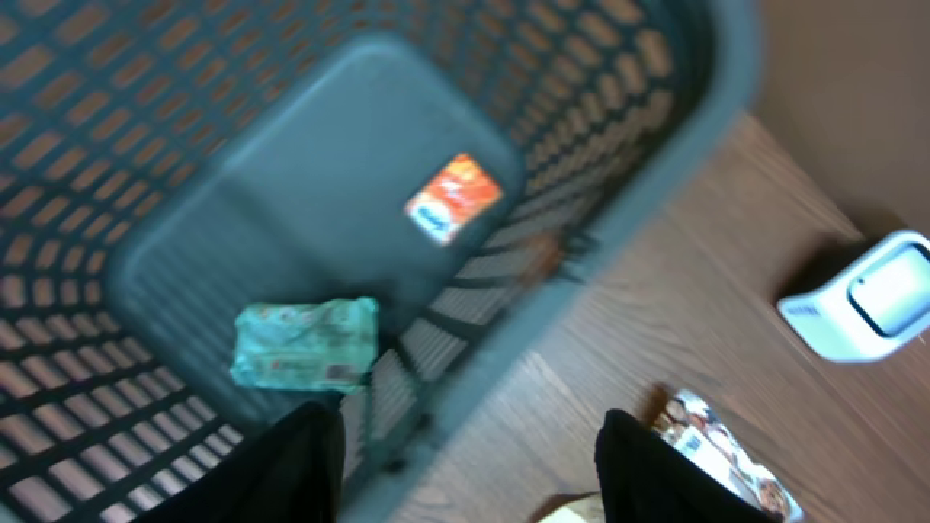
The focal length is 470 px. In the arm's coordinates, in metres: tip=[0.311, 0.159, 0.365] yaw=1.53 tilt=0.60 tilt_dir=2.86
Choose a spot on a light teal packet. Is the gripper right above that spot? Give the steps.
Light teal packet: at (305, 343)
Going straight down, the gripper lands at: (408, 355)
Gap right in the picture ≈ -0.079 m
Gap up in the picture ≈ 0.004 m
Picture right, in the arm's axes = (cos(yaw), sin(yaw)) = (cos(1.53), sin(1.53)) = (0.041, 0.999)
Picture up, in the arm's axes = (-sin(yaw), cos(yaw)) = (-0.999, 0.041)
Move = gap right · picture right + gap up · picture up = -0.079 · (0.041, 0.999) + 0.004 · (-0.999, 0.041) = (-0.007, -0.079) m
New position = tip + move = (0.311, 0.159) + (-0.007, -0.079) = (0.304, 0.080) m
Distance to move = √((-0.007)² + (-0.079)²) = 0.079 m
Lined up (within 0.02 m)? 0.079 ≥ 0.02, so no
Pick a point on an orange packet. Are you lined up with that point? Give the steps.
Orange packet: at (459, 193)
Going straight down, the gripper lands at: (408, 355)
Gap right in the picture ≈ 0.046 m
Gap up in the picture ≈ 0.138 m
Picture right, in the arm's axes = (cos(yaw), sin(yaw)) = (cos(1.53), sin(1.53)) = (0.041, 0.999)
Picture up, in the arm's axes = (-sin(yaw), cos(yaw)) = (-0.999, 0.041)
Move = gap right · picture right + gap up · picture up = 0.046 · (0.041, 0.999) + 0.138 · (-0.999, 0.041) = (-0.136, 0.052) m
New position = tip + move = (0.311, 0.159) + (-0.136, 0.052) = (0.175, 0.211) m
Distance to move = √((-0.136)² + 0.052²) = 0.146 m
Lined up (within 0.02 m)? 0.146 ≥ 0.02, so no
